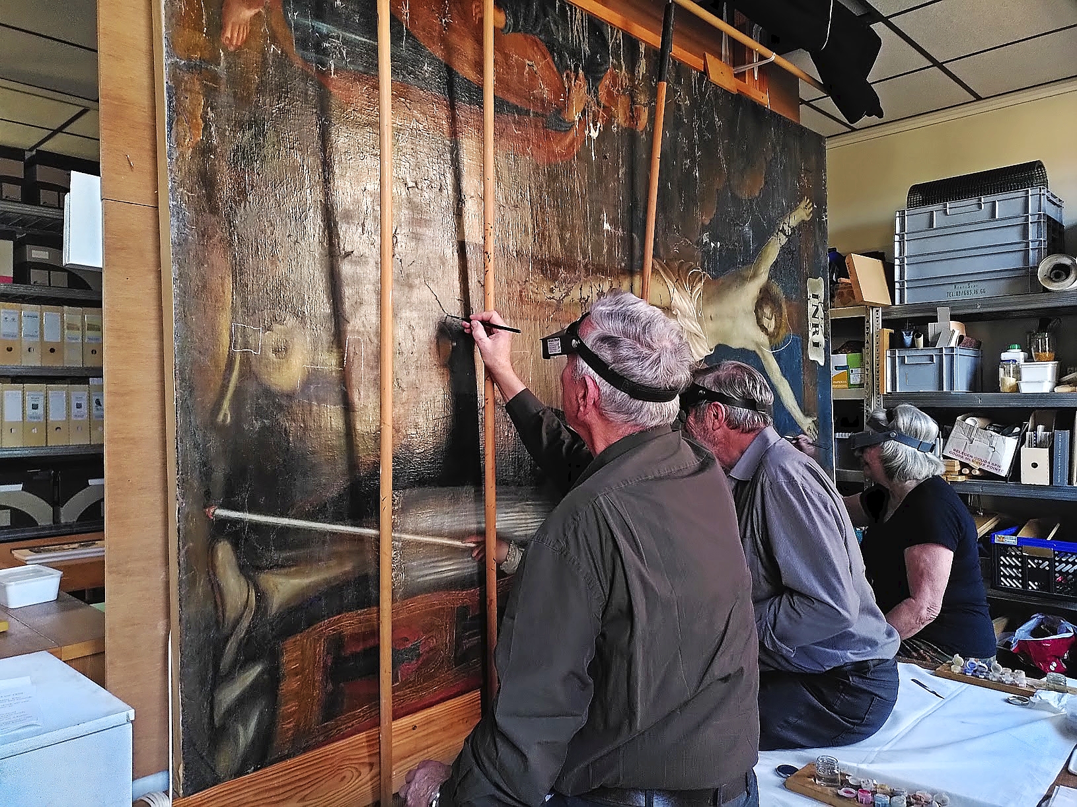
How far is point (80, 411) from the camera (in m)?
3.656
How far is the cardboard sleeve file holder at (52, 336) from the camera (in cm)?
357.6
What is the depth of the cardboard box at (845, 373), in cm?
425.4
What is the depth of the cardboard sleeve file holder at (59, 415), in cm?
359.4
